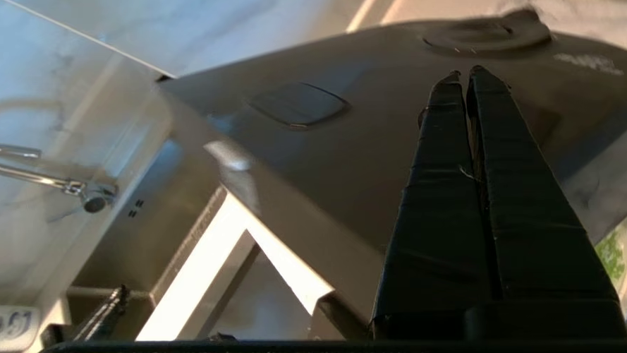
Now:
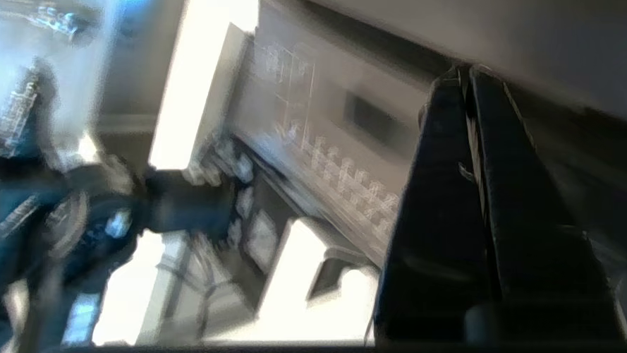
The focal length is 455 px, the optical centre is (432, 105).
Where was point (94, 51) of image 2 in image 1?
[105, 218]
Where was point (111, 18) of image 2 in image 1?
[130, 191]
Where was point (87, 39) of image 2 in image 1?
[100, 205]
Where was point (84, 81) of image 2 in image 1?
[78, 248]
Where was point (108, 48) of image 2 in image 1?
[113, 221]
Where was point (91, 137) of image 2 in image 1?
[62, 305]
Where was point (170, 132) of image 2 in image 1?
[158, 322]
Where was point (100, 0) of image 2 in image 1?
[124, 180]
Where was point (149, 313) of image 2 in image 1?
out of view
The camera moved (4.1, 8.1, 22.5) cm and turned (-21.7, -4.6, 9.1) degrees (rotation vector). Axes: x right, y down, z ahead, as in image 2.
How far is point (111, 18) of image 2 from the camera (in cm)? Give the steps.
Same point in image 1: (130, 191)
Lens distortion: small
Corrected for the turn = (130, 191) rotated by (21.7, 4.6, -9.1) degrees = (187, 59)
Parallax in x = 187 - 111 = 76 px
Pixels from centre = 187 - 432 = -245 px
Depth = (focal length * move right - pixels from centre * move ahead) / parallax = (455 * 4.1 - (-245) * 22.5) / 76 = (1865.5 - (-5512.5)) / 76 = 7378 / 76 = 97.1 cm
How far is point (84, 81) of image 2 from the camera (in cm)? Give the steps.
Same point in image 1: (78, 248)
Lens distortion: small
Corrected for the turn = (78, 248) rotated by (21.7, 4.6, -9.1) degrees = (163, 114)
Parallax in x = 163 - 84 = 79 px
Pixels from centre = 163 - 432 = -269 px
Depth = (focal length * move right - pixels from centre * move ahead) / parallax = (455 * 4.1 - (-269) * 22.5) / 79 = (1865.5 - (-6052.5)) / 79 = 7918 / 79 = 100.2 cm
